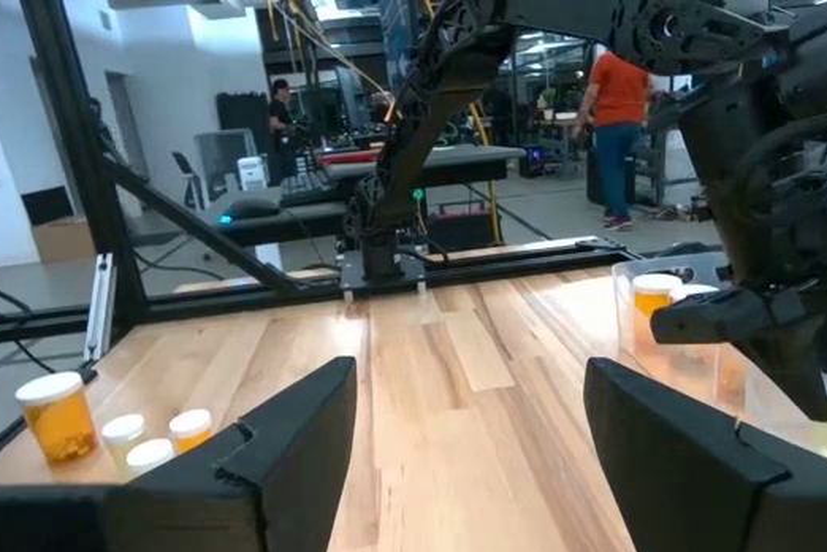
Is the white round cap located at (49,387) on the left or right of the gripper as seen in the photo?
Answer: left
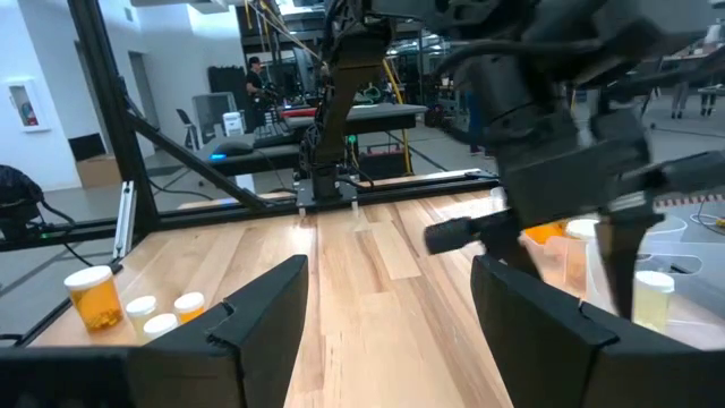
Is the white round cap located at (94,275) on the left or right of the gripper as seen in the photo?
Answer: left
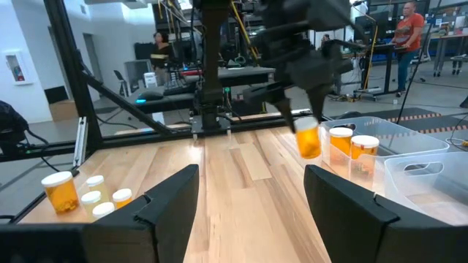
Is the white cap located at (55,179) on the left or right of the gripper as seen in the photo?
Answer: left
